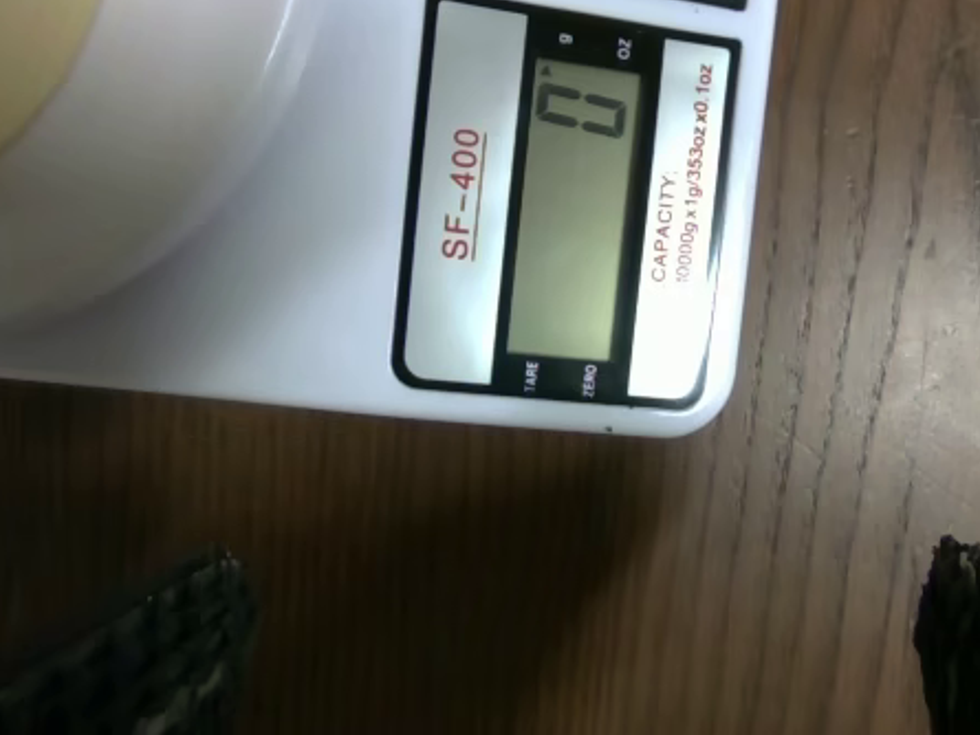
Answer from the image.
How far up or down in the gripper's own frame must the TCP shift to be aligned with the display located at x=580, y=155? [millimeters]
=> Move 46 millimetres up.
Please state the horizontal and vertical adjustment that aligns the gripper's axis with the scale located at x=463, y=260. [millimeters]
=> Go 22 millimetres left and 30 millimetres up.
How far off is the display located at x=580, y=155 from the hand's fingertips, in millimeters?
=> I estimate 74 millimetres.
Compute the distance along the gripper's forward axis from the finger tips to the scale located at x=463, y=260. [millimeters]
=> Approximately 48 millimetres.
